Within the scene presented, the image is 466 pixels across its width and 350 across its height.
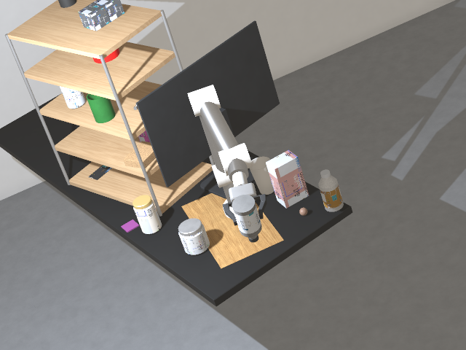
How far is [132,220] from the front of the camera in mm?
4189

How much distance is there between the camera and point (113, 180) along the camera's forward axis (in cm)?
441.6

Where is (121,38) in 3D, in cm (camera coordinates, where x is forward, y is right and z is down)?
(388.7, -35.9, -44.2)

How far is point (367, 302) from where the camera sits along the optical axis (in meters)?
4.868

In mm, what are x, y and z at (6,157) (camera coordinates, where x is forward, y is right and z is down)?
(6190, -1164, -88)

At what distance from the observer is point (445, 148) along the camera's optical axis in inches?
220.57

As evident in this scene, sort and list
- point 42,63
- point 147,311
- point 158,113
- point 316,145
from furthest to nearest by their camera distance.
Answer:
point 316,145
point 147,311
point 42,63
point 158,113

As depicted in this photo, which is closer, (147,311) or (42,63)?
(42,63)

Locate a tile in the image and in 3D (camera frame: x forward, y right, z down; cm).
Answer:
(129, 226), at (416.4, -35.7, 17.8)

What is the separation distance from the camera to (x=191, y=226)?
390.5cm

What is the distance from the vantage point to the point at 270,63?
6.500 m

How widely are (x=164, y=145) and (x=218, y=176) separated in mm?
209

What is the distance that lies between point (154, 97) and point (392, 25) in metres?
3.051

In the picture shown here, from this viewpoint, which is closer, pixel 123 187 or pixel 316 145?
pixel 123 187

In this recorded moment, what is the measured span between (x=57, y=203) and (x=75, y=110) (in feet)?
6.325

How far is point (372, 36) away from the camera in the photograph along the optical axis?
21.830ft

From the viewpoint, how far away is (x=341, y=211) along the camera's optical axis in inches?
154.27

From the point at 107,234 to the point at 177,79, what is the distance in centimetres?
196.6
